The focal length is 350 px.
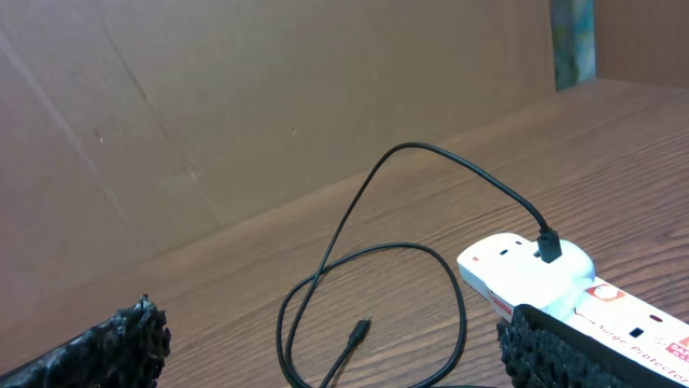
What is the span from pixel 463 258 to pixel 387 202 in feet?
0.67

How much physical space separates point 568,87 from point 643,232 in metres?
0.44

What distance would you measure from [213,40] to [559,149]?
1.741ft

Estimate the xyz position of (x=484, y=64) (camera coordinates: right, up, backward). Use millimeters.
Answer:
(250, 223, -604)

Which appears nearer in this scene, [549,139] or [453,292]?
[453,292]

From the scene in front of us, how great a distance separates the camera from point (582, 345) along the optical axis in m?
0.07

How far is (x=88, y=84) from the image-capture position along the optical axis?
533mm

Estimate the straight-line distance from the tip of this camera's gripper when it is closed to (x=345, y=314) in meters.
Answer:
0.27

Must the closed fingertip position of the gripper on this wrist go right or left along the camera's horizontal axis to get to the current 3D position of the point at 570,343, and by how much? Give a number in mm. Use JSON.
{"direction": "right", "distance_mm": 47}

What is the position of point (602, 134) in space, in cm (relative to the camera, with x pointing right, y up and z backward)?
(36.0, 8.1, -47.8)

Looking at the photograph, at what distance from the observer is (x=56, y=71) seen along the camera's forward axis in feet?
1.71

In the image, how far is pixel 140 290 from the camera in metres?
0.55

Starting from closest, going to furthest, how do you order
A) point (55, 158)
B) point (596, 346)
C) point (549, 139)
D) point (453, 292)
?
point (596, 346) → point (453, 292) → point (549, 139) → point (55, 158)

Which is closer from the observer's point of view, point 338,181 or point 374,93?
point 374,93

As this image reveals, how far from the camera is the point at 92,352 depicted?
2.63 inches

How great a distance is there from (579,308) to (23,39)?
2.434ft

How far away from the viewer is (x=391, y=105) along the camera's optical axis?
608mm

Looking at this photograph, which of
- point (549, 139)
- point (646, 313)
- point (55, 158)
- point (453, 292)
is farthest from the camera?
point (55, 158)

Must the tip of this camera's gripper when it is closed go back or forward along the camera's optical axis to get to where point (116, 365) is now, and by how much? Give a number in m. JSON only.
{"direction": "back", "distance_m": 0.021}

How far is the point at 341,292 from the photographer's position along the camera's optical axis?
38.5 centimetres

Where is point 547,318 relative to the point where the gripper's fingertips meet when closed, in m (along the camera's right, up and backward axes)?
(0.048, 0.006, 0.014)

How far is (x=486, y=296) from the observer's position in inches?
12.06

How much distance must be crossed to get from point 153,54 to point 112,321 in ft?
1.85

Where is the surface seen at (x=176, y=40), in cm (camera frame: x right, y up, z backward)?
(-25.2, 23.1, -52.8)

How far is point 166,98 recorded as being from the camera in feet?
1.82

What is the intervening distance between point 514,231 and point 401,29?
0.37 metres

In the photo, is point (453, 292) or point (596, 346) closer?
point (596, 346)
